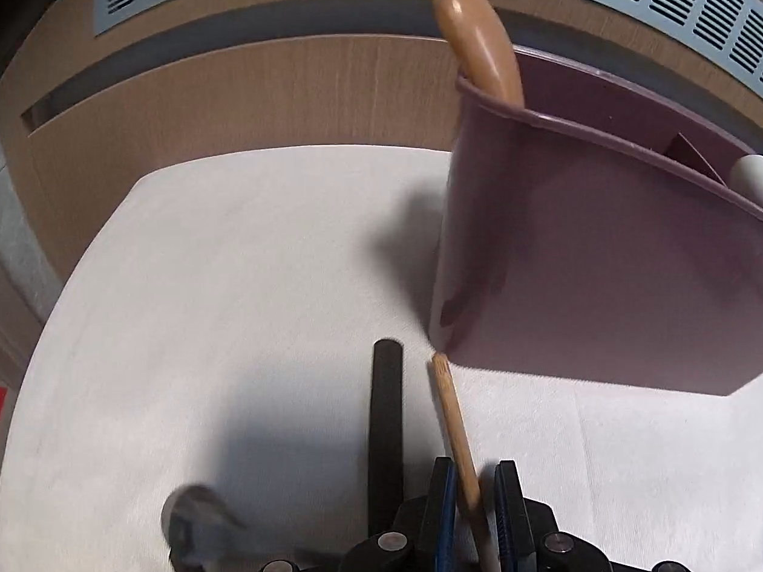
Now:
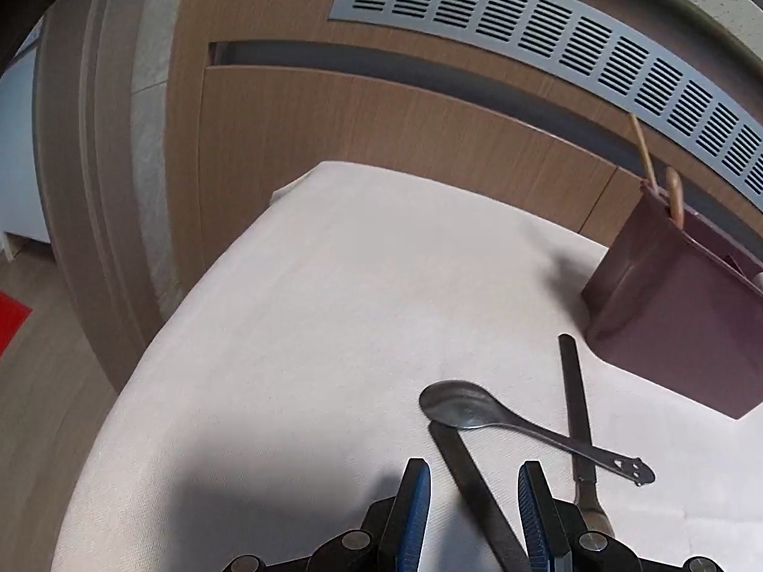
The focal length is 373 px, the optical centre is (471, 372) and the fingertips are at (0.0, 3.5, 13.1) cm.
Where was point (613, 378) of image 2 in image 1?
[473, 394]
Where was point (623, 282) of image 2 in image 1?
[446, 217]
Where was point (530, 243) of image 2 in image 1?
[364, 193]
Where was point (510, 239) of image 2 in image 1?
[333, 198]
